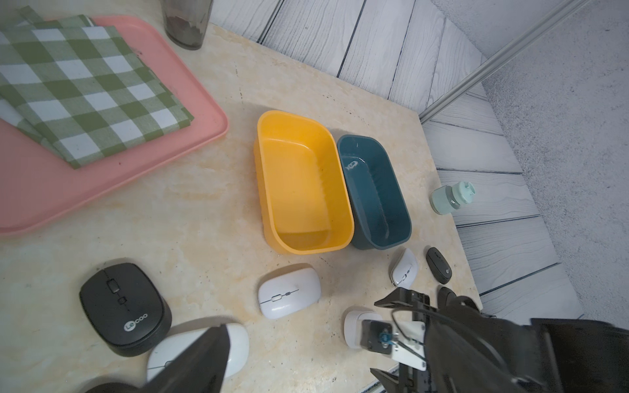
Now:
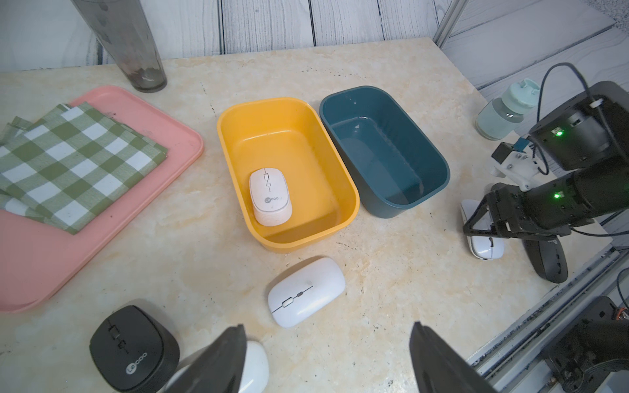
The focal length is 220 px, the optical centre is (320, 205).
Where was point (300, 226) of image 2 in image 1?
[295, 234]
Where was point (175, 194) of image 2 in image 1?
[191, 164]
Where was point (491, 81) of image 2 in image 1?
[447, 168]
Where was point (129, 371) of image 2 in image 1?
[127, 328]
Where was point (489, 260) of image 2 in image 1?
hidden
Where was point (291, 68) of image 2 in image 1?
[315, 88]
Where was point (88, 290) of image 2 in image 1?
[80, 234]
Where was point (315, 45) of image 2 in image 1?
[338, 77]
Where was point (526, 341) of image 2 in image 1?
hidden
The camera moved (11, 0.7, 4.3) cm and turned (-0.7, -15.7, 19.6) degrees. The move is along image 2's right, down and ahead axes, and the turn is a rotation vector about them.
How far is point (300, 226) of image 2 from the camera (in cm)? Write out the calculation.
Same point in image 1: (295, 234)
Lens distortion: small
With the camera's turn undone = (295, 234) rotated by (0.7, 15.7, -19.6) degrees = (365, 228)
Shift in x = 365 - 300 = 65 px
Pixels from centre = 365 - 320 = 45 px
Depth = (focal length * move right - pixels from centre * move ahead) / shift = (220 * 11 - 45 * 4.3) / 65 = (2420 - 193.5) / 65 = 2226.5 / 65 = 34.3 cm
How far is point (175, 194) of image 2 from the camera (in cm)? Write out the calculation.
Same point in image 1: (191, 164)
Lens distortion: small
With the camera's turn undone = (191, 164) rotated by (0.7, 15.7, -19.6) degrees = (256, 197)
Shift in x = 256 - 175 = 81 px
Pixels from centre = 256 - 320 = -64 px
Depth = (focal length * move right - pixels from centre * move ahead) / shift = (220 * 11 - (-64) * 4.3) / 81 = (2420 - (-275.2)) / 81 = 2695.2 / 81 = 33.3 cm
